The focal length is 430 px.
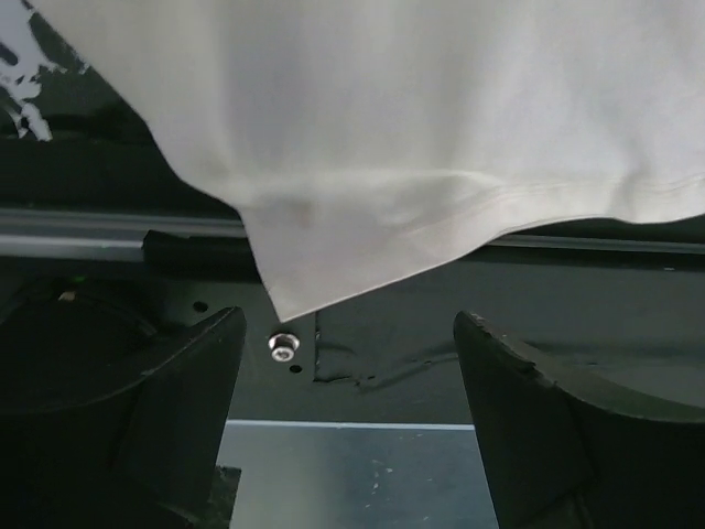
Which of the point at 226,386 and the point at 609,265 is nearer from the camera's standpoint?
the point at 226,386

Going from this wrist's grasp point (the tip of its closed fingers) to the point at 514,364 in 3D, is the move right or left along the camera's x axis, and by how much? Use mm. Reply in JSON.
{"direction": "right", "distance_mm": 39}

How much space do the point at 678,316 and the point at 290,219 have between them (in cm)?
19.0

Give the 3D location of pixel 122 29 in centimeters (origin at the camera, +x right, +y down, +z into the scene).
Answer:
(-6.8, -7.0, 12.5)

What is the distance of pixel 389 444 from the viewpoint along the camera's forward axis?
268 mm

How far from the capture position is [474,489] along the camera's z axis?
309mm

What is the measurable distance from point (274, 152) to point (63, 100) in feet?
0.231

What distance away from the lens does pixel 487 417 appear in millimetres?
118

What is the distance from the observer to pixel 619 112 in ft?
0.476

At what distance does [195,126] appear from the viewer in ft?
0.474

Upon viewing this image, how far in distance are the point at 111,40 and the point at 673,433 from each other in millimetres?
160

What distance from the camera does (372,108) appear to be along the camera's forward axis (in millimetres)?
143

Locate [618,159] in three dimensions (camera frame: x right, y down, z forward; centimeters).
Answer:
(9.7, -4.0, 15.6)

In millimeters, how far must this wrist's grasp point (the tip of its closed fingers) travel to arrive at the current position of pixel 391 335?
63

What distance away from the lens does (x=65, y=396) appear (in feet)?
0.238

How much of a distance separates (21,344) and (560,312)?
0.219 meters

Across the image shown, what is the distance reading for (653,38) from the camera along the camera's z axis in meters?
0.131

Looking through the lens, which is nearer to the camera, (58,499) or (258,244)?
(58,499)

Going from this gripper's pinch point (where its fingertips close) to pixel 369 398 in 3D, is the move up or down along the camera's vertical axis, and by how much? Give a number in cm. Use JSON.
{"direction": "down", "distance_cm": 5.3}

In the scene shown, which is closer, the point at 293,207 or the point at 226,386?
the point at 226,386

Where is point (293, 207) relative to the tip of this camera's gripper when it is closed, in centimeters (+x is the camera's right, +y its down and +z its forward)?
(-2.2, -4.3, 1.9)

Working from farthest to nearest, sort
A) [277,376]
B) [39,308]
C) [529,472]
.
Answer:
[277,376] → [39,308] → [529,472]

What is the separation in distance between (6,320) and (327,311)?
0.406 feet

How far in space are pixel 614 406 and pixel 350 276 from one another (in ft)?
0.395

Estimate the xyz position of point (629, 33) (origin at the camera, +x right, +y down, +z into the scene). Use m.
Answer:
(0.084, -0.072, 0.130)

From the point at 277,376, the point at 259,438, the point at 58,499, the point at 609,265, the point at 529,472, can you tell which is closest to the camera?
the point at 58,499

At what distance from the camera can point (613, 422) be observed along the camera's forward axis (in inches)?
2.40
